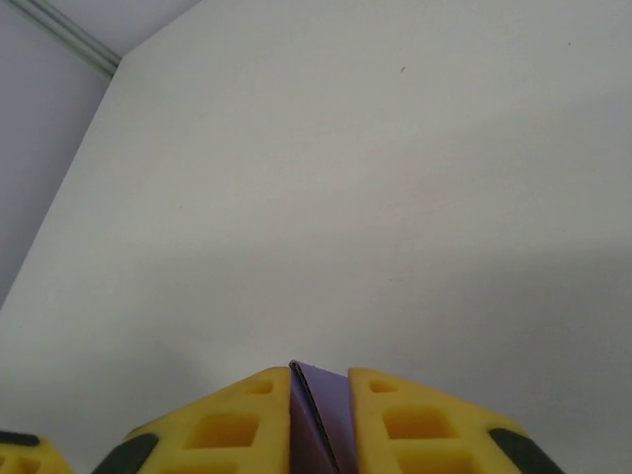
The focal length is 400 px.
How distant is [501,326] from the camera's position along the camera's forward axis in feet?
0.55

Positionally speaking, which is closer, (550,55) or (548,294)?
(548,294)

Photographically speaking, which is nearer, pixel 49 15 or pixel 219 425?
pixel 219 425

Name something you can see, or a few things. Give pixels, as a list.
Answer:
- box [331, 427]

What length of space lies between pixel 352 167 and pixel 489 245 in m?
0.11

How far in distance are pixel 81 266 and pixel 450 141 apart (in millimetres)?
418

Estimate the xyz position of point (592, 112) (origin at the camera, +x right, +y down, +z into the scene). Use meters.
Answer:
(0.127, -0.057, 0.181)

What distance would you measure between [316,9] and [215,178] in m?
0.19

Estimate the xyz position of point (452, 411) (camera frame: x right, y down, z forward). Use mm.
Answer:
(24, 31, 70)

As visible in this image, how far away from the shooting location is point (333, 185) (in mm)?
262

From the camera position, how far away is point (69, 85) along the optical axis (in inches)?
27.28

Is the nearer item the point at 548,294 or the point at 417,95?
the point at 548,294

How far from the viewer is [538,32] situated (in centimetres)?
21.7

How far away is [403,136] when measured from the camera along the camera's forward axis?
244 millimetres

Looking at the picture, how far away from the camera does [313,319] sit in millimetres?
226

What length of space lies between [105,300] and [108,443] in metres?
0.14

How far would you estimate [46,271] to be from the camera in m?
0.51

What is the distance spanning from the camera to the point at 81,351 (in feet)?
1.20
